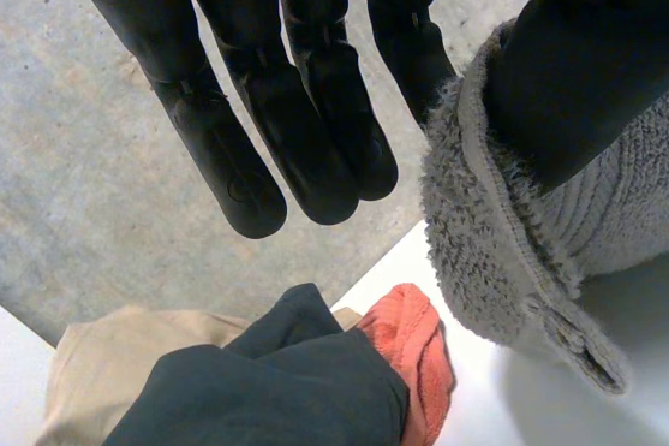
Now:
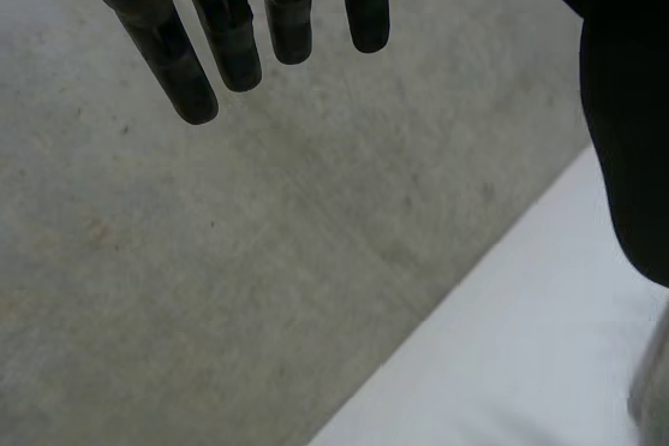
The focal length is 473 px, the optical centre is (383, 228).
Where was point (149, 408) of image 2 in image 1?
[192, 251]
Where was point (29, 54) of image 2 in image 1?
out of view
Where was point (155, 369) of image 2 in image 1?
[196, 213]
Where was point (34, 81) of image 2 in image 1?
out of view
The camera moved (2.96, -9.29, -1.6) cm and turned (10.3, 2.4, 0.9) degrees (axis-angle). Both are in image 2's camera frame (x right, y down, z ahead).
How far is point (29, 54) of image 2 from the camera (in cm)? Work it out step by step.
Match in image 1: out of view, so can't triangulate
Depth by eye ≈ 60.8 cm
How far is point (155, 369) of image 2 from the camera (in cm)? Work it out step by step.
Match in image 1: (196, 213)
Lens distortion: small
With the camera's turn undone = (196, 213) rotated by (-10.3, -2.4, -0.9) degrees = (171, 302)
Parallax in y = 302 − 369 = -67 px
Pixels from centre = 302 − 228 = 74 px
Depth = (focal length × move down − pixels from centre × move ahead) / parallax = (473 × (-9.29) − 74 × (-1.6)) / (-67) = (-4394.17 − (-118.4)) / (-67) = -4275.77 / (-67) = 63.8 cm
